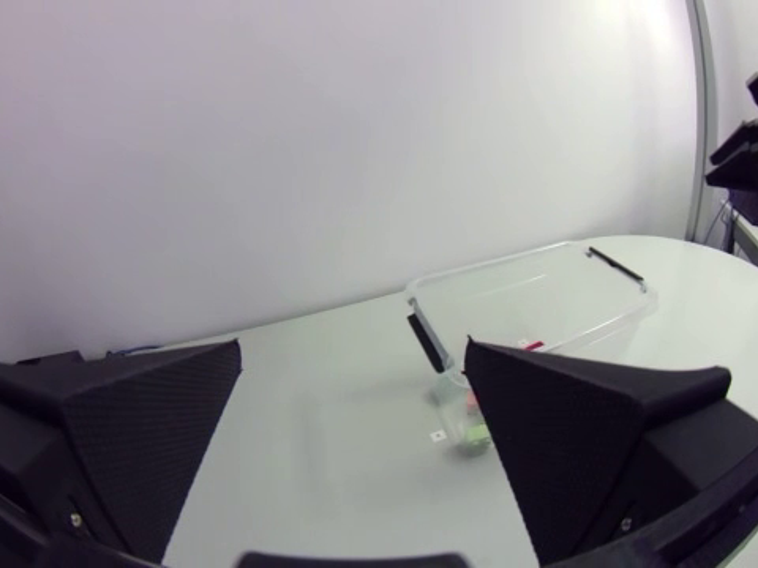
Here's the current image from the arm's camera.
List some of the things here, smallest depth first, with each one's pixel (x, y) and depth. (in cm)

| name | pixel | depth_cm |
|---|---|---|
| green object | [477, 434] | 36.9 |
| clear plastic storage box | [562, 297] | 47.8 |

